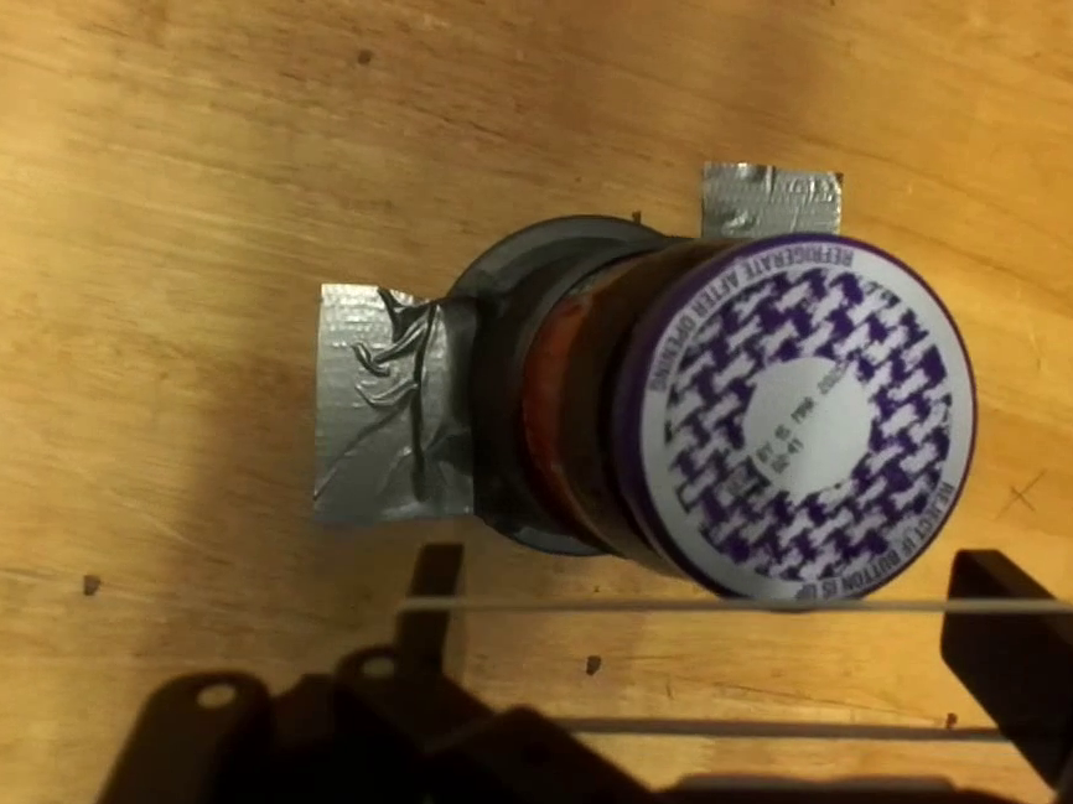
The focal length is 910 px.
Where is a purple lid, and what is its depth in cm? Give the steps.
Location: (794, 385)
Edges: (794, 234), (794, 598)
Apparent size = 598 - 234 = 364 px
Actual size ~ 5.8 cm
Depth = focal length * actual size / apparent size = 910 * 5.8 / 364 = 14.5 cm
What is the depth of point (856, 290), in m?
0.140
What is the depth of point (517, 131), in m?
0.273
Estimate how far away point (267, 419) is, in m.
0.266
